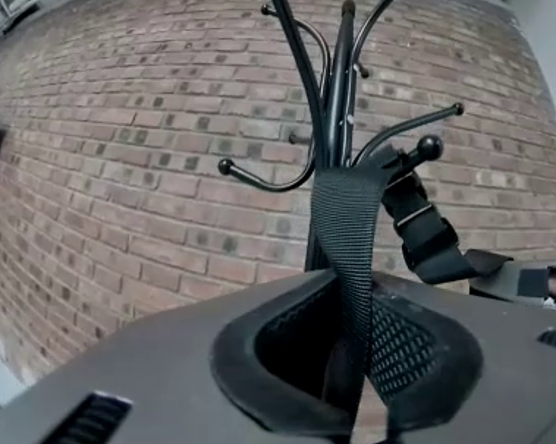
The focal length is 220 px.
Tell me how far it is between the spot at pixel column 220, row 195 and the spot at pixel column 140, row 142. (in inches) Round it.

Roughly 13 in.

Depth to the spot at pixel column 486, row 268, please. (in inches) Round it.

It's about 5 in away.

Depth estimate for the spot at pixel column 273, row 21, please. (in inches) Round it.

Close to 23 in.

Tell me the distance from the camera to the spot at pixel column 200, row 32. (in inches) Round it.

I'd estimate 24 in.

